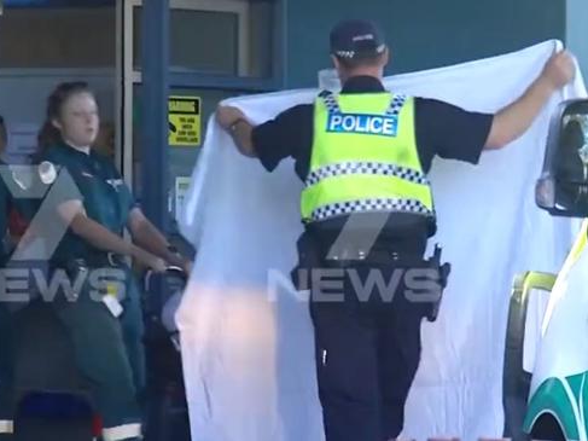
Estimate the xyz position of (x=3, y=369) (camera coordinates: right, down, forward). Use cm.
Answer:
(-148, 75, 1871)

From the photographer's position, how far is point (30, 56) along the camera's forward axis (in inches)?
913

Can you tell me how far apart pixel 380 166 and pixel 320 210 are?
1.09 feet

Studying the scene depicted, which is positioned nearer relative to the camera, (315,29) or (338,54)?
(338,54)

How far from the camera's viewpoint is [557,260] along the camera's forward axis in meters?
17.2

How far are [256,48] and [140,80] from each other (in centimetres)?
100

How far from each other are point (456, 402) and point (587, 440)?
263 inches

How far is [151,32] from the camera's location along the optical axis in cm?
1906

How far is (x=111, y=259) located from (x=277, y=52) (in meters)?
4.78

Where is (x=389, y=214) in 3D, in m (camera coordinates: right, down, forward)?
(0.40, -0.03, 15.34)

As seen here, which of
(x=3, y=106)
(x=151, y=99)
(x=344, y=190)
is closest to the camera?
(x=344, y=190)

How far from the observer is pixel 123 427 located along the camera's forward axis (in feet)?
55.7

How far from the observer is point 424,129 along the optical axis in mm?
15536

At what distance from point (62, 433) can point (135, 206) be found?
1275 mm

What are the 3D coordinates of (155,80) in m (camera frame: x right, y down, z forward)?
(-0.72, -0.72, 19.01)

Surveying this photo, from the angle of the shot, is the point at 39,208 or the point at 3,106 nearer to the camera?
the point at 39,208

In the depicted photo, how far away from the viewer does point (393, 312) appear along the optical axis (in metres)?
15.6

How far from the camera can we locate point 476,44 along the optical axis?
71.0 ft

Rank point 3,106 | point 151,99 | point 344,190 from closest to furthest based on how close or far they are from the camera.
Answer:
point 344,190 < point 151,99 < point 3,106

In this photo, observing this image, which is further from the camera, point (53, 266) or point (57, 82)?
point (57, 82)

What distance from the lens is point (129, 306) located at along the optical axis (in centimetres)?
1753

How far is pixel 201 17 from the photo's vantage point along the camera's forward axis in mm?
22434

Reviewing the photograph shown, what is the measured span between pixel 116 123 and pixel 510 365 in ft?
31.0
